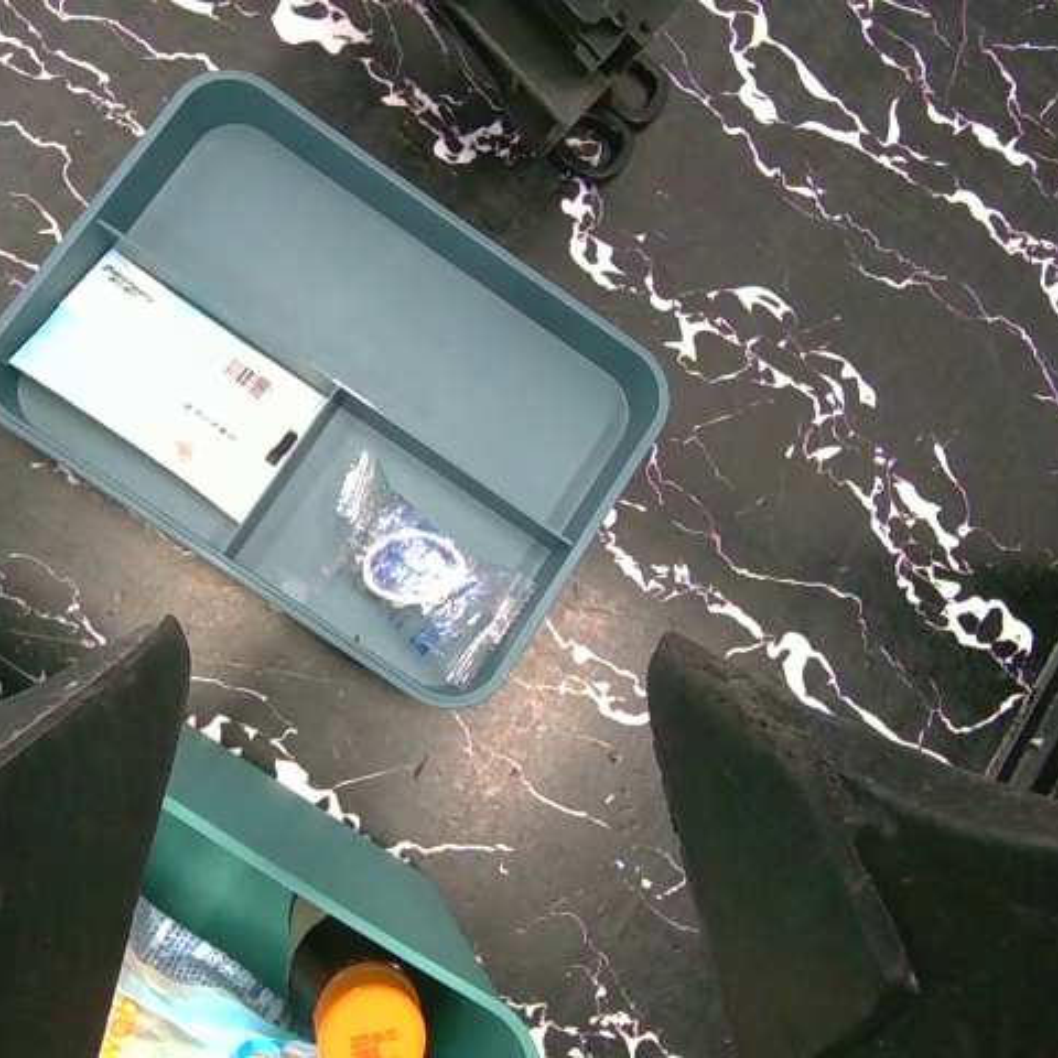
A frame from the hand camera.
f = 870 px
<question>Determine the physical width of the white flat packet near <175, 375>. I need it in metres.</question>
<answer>0.056m</answer>
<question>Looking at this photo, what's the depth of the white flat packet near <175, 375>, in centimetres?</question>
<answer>31.9cm</answer>
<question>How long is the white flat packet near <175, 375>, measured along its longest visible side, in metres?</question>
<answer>0.098m</answer>
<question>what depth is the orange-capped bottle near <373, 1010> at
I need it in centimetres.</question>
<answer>22.2cm</answer>
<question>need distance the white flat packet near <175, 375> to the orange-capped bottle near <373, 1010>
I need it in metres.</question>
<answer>0.220m</answer>
